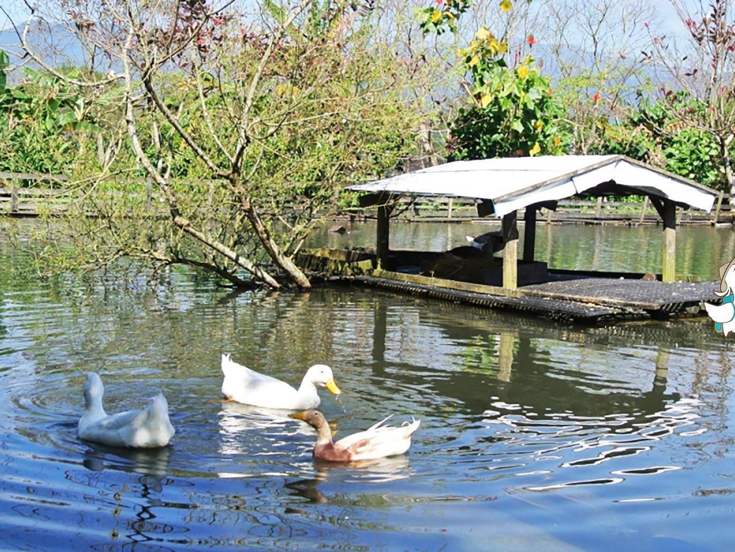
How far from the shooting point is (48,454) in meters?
7.51

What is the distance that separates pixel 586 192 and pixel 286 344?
7.17 meters

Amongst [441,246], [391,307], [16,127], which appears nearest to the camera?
[391,307]

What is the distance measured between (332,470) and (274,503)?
0.83 m

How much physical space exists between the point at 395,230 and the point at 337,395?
966 inches

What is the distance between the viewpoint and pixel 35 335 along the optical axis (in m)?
12.5

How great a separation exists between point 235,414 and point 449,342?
4.72 metres

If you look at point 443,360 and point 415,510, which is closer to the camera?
point 415,510

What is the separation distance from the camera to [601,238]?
104 ft

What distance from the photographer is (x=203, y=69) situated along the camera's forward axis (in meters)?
16.2

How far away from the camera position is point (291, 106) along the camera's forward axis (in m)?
15.1

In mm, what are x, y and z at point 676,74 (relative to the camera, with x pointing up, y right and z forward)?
(8414, 12951, 41045)

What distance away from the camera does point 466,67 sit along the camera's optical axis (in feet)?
94.5

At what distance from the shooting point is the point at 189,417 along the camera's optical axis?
8.79 metres

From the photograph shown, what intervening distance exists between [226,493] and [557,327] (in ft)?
27.5

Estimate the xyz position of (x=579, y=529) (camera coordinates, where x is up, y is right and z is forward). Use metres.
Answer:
(-1.58, 1.32, 6.06)

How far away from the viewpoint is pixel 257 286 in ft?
60.0

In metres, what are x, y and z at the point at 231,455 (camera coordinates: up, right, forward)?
(-1.41, -1.08, 7.68)

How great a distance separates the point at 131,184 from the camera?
1629cm

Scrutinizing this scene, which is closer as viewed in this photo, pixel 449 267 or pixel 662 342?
pixel 662 342

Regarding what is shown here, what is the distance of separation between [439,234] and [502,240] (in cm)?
1528

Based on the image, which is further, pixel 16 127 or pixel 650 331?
pixel 16 127

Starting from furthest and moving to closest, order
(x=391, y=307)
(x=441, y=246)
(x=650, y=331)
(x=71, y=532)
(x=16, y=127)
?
(x=16, y=127) → (x=441, y=246) → (x=391, y=307) → (x=650, y=331) → (x=71, y=532)
